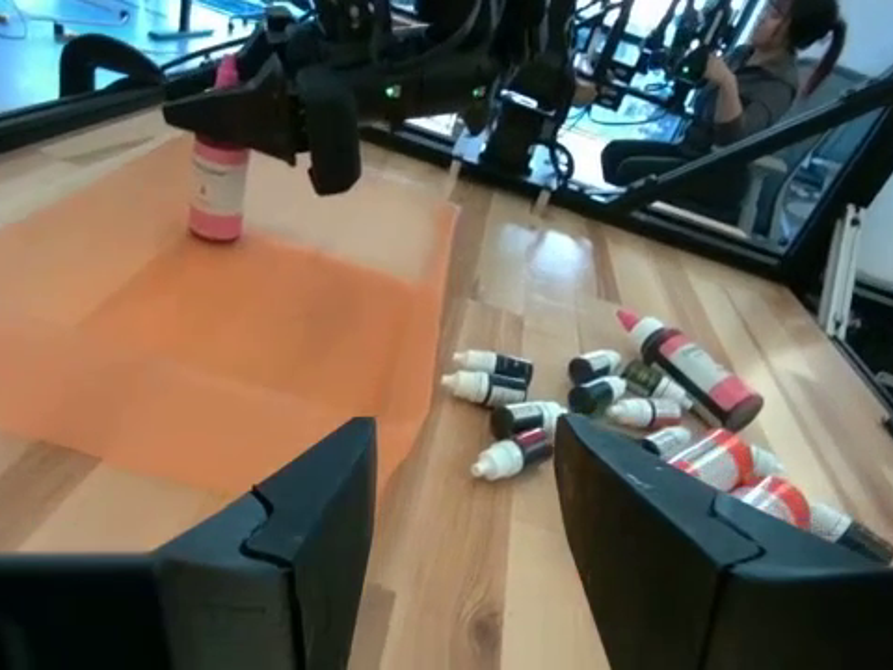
Prompt: tool tip to the bottle @ column 728, row 401, distance please
Give it in millimetres. Just the number.
Response: 330

